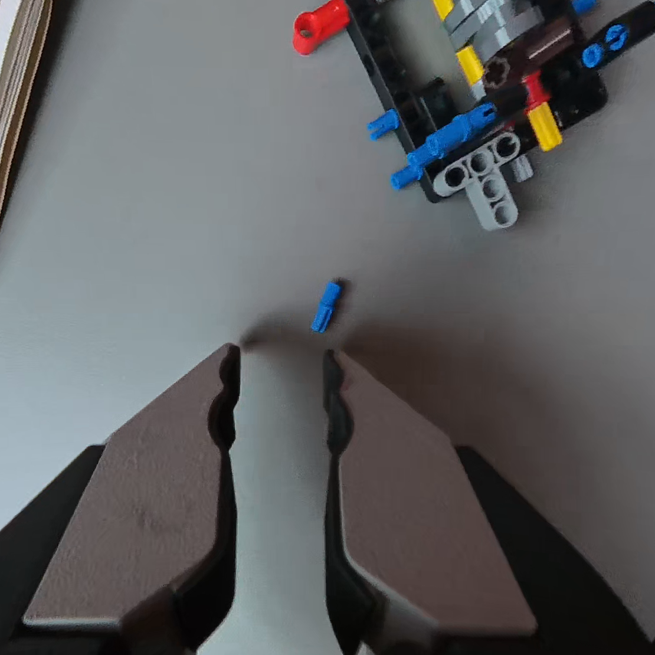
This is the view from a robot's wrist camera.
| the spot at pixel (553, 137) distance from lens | 142 millimeters |
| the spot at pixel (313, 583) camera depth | 159 millimeters |
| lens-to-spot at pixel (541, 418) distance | 166 millimeters |
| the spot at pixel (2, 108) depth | 135 millimeters |
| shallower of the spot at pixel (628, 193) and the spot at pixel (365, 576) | the spot at pixel (365, 576) |
